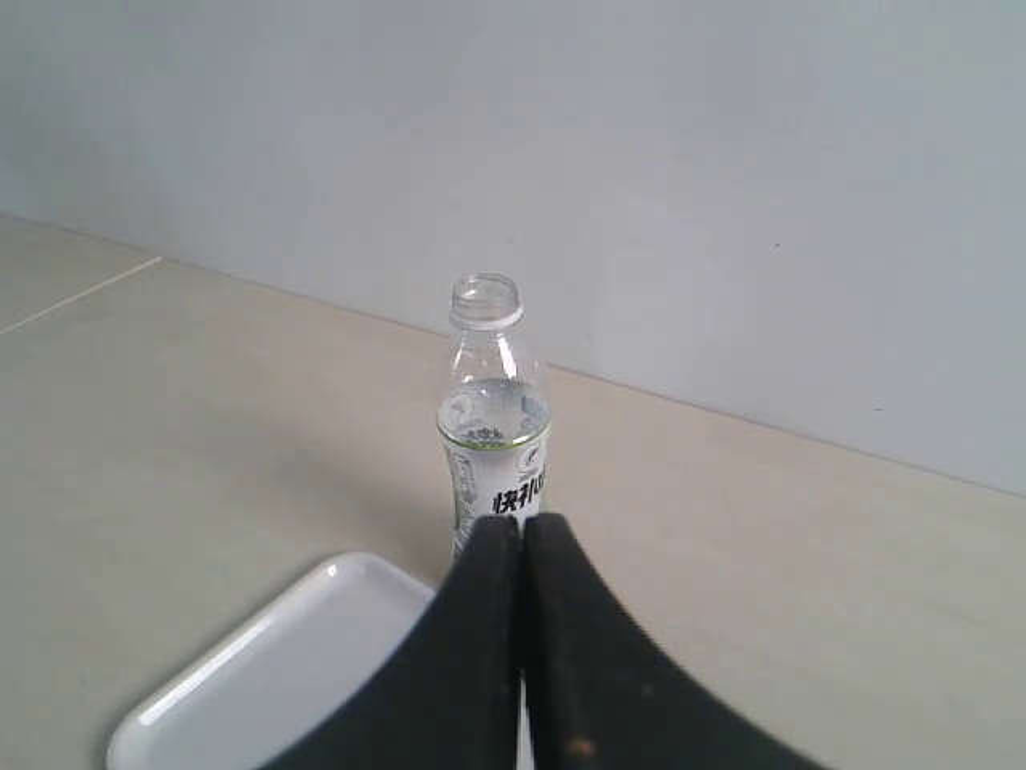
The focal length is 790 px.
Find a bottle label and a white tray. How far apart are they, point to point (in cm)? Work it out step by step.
Bottle label: pixel (497, 482), depth ≈ 46.0 cm
White tray: pixel (279, 674), depth ≈ 48.9 cm
Gap across the image ≈ 18.1 cm
Depth gap = 48.9 - 46.0 = 2.9 cm
Distance = √(gap across the image² + depth gap²) = √(18.1² + 2.9²) = 18.3 cm
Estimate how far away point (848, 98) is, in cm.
51.8
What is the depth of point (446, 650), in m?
0.081
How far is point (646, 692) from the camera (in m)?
0.072
